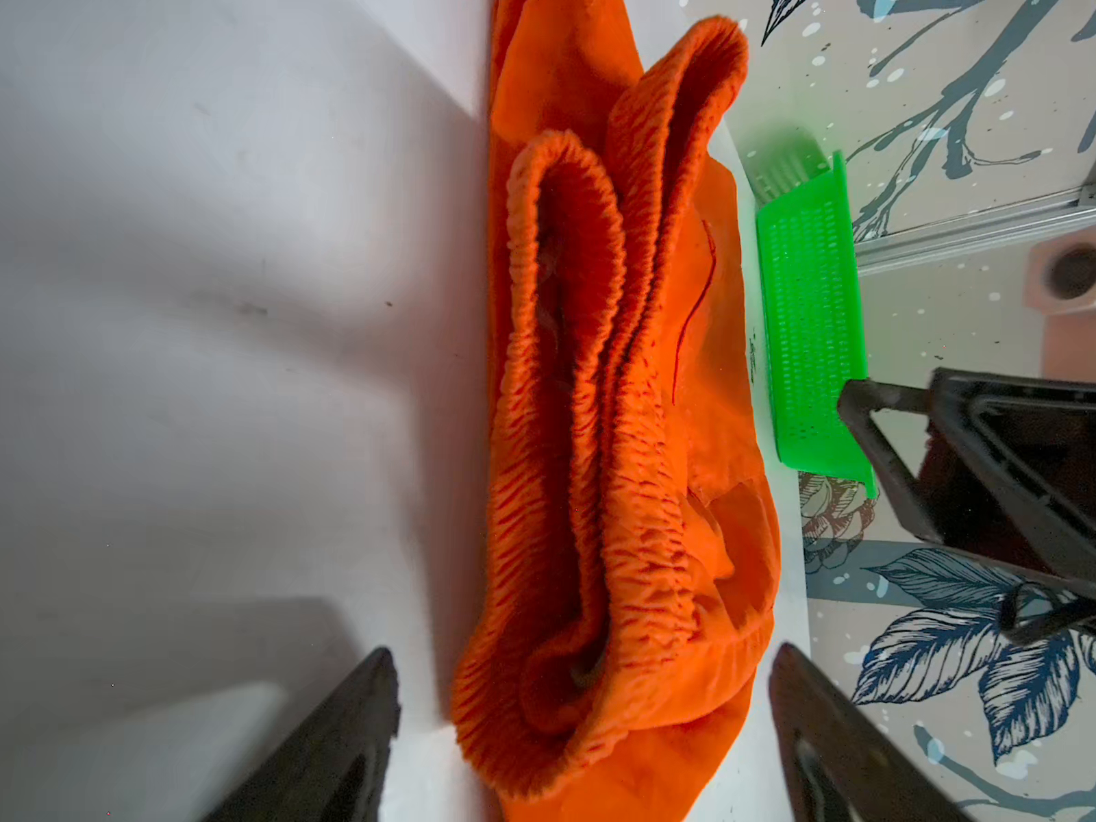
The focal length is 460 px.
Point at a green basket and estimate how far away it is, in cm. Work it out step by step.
Pixel: (805, 235)
Opposite edges: (801, 185), (827, 475)
Apparent span = sqrt((827 - 801)^2 + (475 - 185)^2) = 291 px
Physical span ≈ 31.1 cm
Distance = focal length * physical span / apparent span = 460 * 31.1 / 291 = 49.2 cm
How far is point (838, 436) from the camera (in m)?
0.502
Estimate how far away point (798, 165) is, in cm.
60.1
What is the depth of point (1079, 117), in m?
0.519
